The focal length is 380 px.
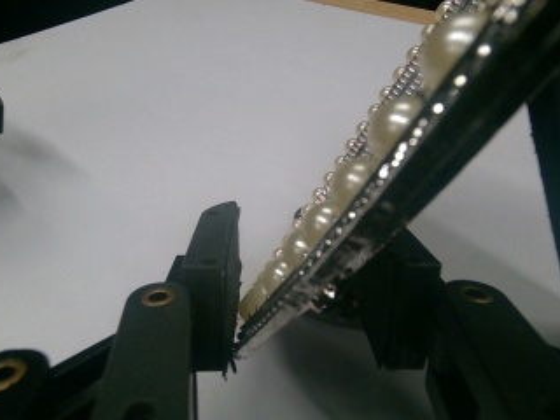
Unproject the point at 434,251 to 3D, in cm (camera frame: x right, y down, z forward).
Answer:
(6.8, 1.8, 17.0)

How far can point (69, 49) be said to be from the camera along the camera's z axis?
1.132 feet

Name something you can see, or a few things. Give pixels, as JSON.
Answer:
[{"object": "pearl-edged mirror", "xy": [380, 165]}]

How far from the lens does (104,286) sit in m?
0.161

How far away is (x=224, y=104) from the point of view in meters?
0.266

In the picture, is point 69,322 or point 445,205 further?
point 445,205

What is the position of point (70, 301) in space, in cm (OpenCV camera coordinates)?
(-8.8, 3.9, 15.6)

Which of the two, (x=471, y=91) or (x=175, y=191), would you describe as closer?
(x=471, y=91)

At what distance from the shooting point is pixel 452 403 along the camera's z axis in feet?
0.214

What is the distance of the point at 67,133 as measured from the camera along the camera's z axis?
0.810 ft

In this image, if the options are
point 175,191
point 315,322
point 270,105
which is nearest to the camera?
point 315,322

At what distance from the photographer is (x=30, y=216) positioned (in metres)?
0.193

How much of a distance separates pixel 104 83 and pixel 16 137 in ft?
0.268

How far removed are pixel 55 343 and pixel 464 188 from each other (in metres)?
0.200

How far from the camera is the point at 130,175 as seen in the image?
0.701 ft

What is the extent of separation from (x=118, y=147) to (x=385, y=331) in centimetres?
20.9

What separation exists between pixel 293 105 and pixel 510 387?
23.1 centimetres

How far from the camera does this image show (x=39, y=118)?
26.2cm
